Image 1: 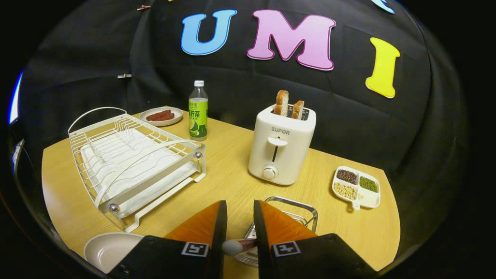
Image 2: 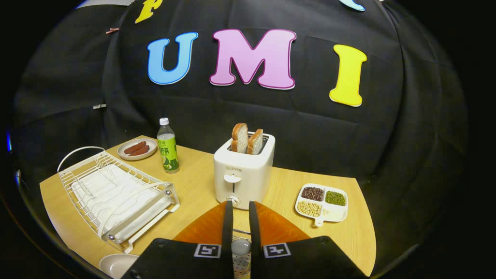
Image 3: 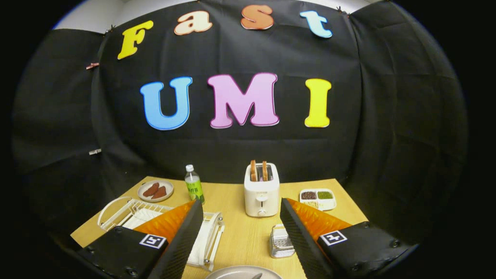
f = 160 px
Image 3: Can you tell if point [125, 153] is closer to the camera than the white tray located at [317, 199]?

no

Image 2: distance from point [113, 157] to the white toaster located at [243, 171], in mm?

around 472mm

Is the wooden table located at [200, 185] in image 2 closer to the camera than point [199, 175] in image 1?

no

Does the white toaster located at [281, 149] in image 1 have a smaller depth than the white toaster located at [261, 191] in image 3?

yes

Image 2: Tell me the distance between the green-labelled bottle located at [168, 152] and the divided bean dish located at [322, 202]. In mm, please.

around 499mm

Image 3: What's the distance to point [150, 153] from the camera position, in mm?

around 803mm

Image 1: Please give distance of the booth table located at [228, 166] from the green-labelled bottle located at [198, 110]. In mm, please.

around 205mm

